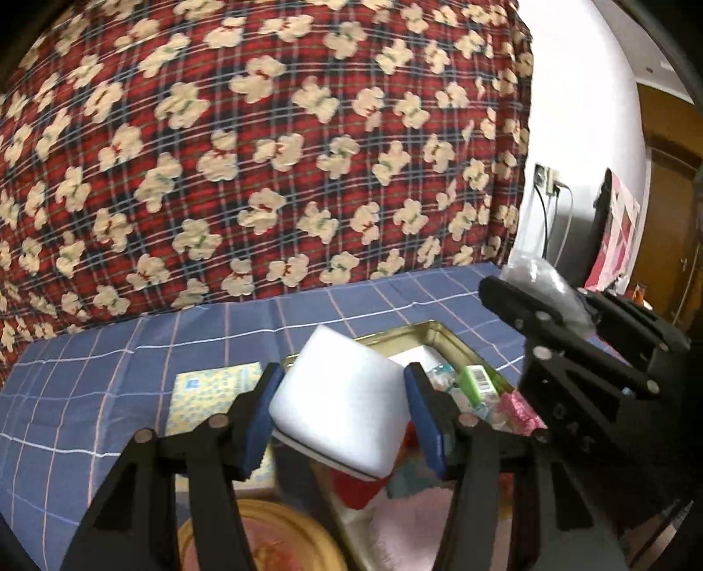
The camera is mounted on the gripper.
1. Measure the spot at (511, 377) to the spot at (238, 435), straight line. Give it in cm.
approx 34.7 centimetres
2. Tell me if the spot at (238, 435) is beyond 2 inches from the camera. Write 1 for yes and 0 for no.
1
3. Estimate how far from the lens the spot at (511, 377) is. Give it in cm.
That's 29.8 centimetres.
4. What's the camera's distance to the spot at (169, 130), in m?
Looks like 0.252 metres.
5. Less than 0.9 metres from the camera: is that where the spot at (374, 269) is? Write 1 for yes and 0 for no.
1
